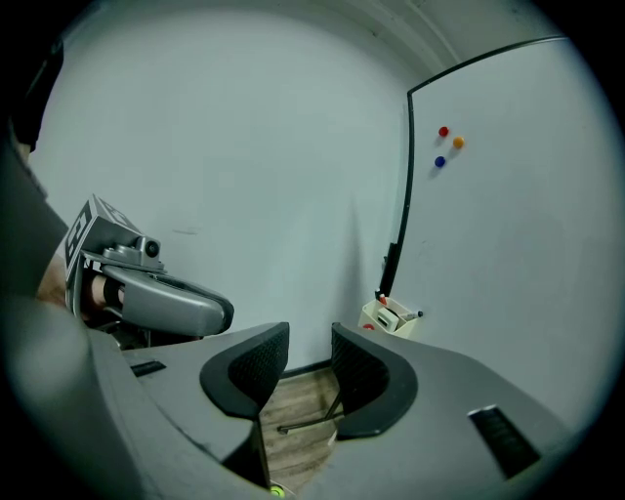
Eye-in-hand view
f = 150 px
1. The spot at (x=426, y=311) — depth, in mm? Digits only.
294
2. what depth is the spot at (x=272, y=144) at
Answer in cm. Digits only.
60.5
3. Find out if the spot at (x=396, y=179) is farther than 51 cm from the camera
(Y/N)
Y.
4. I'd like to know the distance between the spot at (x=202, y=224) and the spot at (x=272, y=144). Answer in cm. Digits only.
49.2
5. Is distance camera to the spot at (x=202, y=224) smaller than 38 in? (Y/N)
Y.
